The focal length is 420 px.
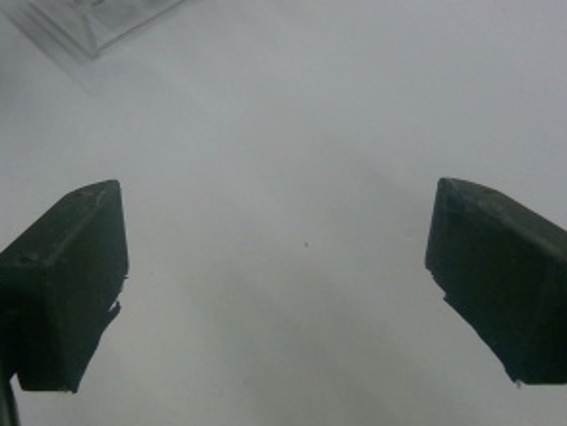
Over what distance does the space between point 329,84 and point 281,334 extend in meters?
0.14

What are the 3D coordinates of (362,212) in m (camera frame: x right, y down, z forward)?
(0.036, 0.000, 0.197)

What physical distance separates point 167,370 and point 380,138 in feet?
0.49

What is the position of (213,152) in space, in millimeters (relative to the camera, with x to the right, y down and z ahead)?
(-35, -31, 208)

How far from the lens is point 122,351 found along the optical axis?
0.16 meters

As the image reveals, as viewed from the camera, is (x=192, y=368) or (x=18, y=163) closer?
(x=192, y=368)

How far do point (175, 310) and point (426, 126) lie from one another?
15.6cm

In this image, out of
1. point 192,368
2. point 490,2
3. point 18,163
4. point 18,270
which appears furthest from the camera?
point 490,2

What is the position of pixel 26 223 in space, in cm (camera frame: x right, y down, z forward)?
(-11.7, 0.5, 18.1)

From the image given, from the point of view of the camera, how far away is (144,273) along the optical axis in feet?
0.57

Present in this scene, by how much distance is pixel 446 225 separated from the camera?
97 mm

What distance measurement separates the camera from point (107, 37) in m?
0.24

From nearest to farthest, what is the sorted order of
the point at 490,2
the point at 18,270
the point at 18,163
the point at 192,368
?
the point at 18,270 < the point at 192,368 < the point at 18,163 < the point at 490,2

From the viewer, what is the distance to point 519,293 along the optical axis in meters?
0.08

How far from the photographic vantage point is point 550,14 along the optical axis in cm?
27.9

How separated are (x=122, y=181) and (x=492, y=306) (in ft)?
0.54

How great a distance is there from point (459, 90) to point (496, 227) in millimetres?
183

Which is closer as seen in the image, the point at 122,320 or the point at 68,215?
the point at 68,215

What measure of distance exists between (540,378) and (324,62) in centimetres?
20.5

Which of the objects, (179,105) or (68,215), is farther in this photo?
(179,105)

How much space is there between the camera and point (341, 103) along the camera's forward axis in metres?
0.23

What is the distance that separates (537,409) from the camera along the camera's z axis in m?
0.16

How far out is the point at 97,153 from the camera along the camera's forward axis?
20.3 cm
